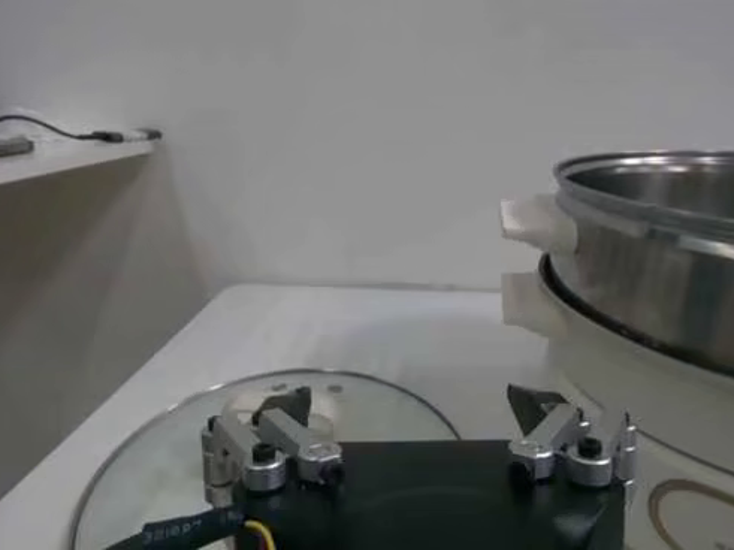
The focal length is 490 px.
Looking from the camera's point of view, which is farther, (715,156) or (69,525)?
(715,156)

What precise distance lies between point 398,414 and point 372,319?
7.88 inches

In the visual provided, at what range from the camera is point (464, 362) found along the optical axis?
520mm

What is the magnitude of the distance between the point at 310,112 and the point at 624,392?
1.723 ft

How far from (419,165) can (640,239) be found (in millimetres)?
441

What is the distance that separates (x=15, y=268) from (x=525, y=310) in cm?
82.5

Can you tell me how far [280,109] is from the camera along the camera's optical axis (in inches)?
26.09

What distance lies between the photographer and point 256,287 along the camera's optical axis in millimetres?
728

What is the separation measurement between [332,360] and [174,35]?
1.561 feet

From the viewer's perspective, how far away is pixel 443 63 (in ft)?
2.00

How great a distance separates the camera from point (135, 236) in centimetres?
75.8

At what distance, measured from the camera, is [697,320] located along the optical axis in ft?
0.75

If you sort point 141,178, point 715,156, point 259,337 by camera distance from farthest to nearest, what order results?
point 141,178
point 259,337
point 715,156

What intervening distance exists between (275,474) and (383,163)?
0.56 metres

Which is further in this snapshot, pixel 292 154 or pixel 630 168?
pixel 292 154

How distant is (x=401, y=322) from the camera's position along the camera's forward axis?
0.61 meters

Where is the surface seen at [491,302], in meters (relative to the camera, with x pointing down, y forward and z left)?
(0.037, 0.656, -0.168)

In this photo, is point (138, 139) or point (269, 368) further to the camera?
point (138, 139)

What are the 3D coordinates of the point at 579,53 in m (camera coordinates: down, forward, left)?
(-0.267, 0.580, -0.256)

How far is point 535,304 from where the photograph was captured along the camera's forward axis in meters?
0.33

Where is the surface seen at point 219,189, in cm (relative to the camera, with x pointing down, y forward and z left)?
(-12.3, 71.3, 21.2)

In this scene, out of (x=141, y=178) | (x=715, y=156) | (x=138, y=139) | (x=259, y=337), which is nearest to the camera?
(x=715, y=156)

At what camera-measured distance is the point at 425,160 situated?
0.66m
